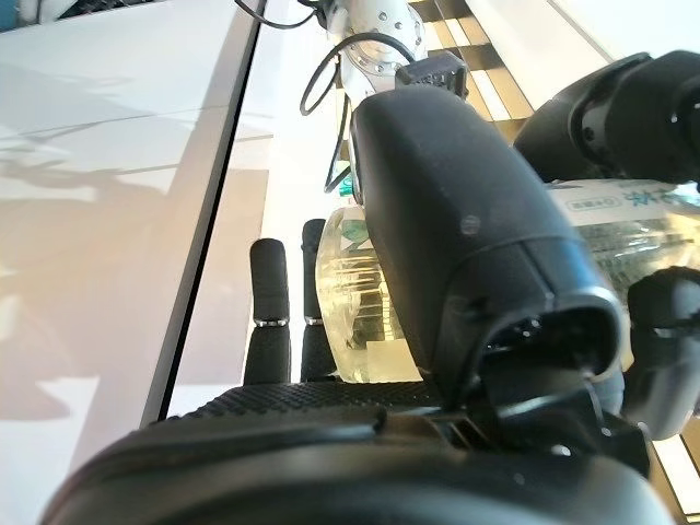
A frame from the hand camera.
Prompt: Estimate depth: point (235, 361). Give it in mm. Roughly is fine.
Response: Approximately 213 millimeters

